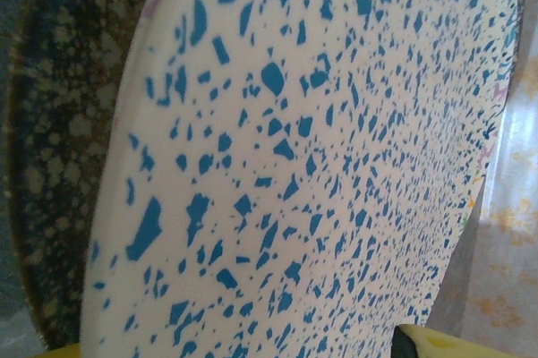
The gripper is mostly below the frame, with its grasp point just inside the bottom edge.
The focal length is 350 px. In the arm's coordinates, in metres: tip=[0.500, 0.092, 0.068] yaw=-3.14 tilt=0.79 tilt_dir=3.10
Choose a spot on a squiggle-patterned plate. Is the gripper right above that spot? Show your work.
Squiggle-patterned plate: pixel (299, 140)
Spot straight below the gripper: (258, 322)
Error right in the image: about 0.024 m
Error up in the image: about 0.047 m
Image right, in the arm's axes = (cos(yaw), sin(yaw)) = (cos(-3.14), sin(-3.14)) = (-1.000, -0.002)
Image up, in the arm's axes = (-sin(yaw), cos(yaw)) = (0.002, -1.000)
Move = error right * image right + error up * image up = 0.024 * (-1.000, -0.002) + 0.047 * (0.002, -1.000) = (-0.024, -0.047) m
Target = tip + move = (0.500, 0.092) + (-0.024, -0.047) = (0.476, 0.045) m
Distance to move = sqrt((-0.024)^2 + (-0.047)^2) = 0.053 m
Lined up (within 0.02 m)? 0.053 >= 0.02, so no
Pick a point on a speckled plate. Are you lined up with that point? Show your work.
Speckled plate: pixel (72, 42)
Spot straight below the gripper: (258, 322)
Error right in the image: about -0.023 m
Error up in the image: about 0.074 m
Image right, in the arm's axes = (cos(yaw), sin(yaw)) = (cos(-3.14), sin(-3.14)) = (-1.000, -0.002)
Image up, in the arm's axes = (-sin(yaw), cos(yaw)) = (0.002, -1.000)
Move = error right * image right + error up * image up = -0.023 * (-1.000, -0.002) + 0.074 * (0.002, -1.000) = (0.023, -0.074) m
Target = tip + move = (0.500, 0.092) + (0.023, -0.074) = (0.523, 0.018) m
Distance to move = sqrt(0.023^2 + (-0.074)^2) = 0.077 m
Lined up (within 0.02 m)? 0.077 >= 0.02, so no
